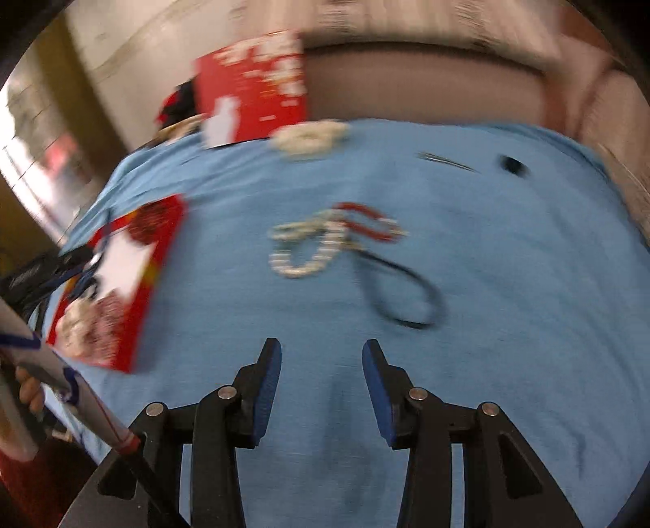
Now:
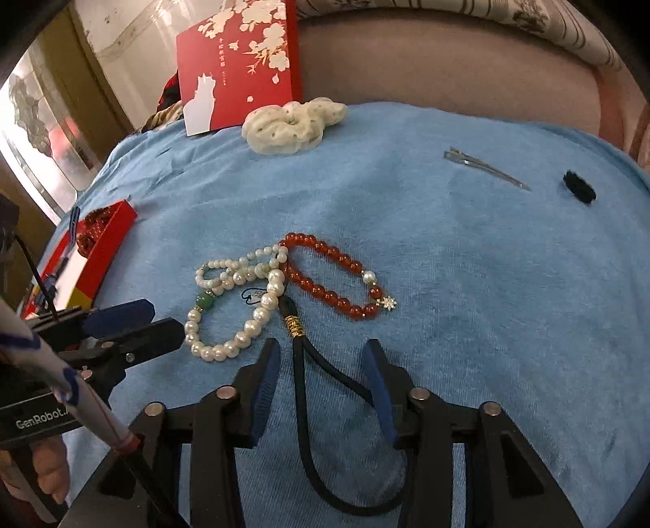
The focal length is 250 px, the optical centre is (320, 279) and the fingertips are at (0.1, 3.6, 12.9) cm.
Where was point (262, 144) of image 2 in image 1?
[291, 153]
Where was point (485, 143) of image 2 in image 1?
[447, 144]
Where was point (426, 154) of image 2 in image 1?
[406, 156]
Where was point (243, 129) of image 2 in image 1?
[273, 142]
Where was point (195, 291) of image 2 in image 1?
[270, 245]
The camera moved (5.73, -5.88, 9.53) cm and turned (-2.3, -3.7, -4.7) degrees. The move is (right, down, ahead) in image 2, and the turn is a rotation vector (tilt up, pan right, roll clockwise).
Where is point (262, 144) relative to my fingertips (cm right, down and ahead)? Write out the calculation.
Match in image 1: (291, 153)
Lens distortion: too large to triangulate
Estimated depth ~ 24.1 cm
Right of the camera ~ -6.5 cm
Down from the camera ~ -14.9 cm
From the fingertips = (right, down, depth) - fingertips = (-6.5, -14.9, 24.1) - (0.1, 3.6, 12.9) = (-6.6, -18.5, 11.2) cm
Between the fingers? no
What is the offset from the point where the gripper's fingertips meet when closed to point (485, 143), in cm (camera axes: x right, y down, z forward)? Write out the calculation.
Match in image 1: (447, 144)
Lens distortion: too large to triangulate
Estimated depth ~ 20.0 cm
Right of the camera ~ 18.2 cm
Down from the camera ~ -15.1 cm
From the fingertips = (right, down, depth) - fingertips = (18.2, -15.1, 20.0) - (0.1, 3.6, 12.9) = (18.1, -18.7, 7.1) cm
Between the fingers? no
